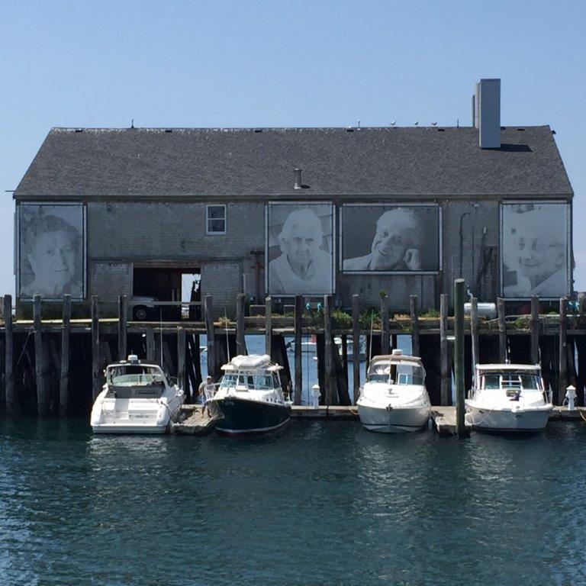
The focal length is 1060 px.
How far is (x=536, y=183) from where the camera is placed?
4675 cm

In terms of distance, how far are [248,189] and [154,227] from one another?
446 cm

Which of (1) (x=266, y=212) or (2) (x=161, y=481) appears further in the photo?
(1) (x=266, y=212)

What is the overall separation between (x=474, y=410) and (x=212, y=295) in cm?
1443

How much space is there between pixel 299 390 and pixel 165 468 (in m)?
10.1

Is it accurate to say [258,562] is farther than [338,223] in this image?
No

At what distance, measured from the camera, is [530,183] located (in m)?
46.7

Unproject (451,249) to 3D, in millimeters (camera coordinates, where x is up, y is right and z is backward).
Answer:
(1908, 6884, -46281)

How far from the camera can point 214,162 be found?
49125mm

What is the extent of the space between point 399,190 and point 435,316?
5.96 m

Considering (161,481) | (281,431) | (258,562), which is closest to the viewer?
(258,562)

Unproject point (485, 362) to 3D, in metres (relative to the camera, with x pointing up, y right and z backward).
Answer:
(-2.81, 7.83, -43.25)

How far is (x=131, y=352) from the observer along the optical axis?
47.9 metres

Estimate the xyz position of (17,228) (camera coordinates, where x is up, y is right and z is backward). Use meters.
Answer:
(2.86, -12.23, -47.19)

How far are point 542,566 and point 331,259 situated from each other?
993 inches

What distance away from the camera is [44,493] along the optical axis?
28797 millimetres

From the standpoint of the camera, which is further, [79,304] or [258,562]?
[79,304]

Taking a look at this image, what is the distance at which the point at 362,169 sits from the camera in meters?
48.2

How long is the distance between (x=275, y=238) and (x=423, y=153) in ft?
27.9

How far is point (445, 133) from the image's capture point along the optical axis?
51219mm

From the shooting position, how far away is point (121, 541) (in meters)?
24.2

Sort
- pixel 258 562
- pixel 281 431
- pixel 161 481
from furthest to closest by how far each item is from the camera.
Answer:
pixel 281 431
pixel 161 481
pixel 258 562

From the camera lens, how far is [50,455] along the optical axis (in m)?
34.0
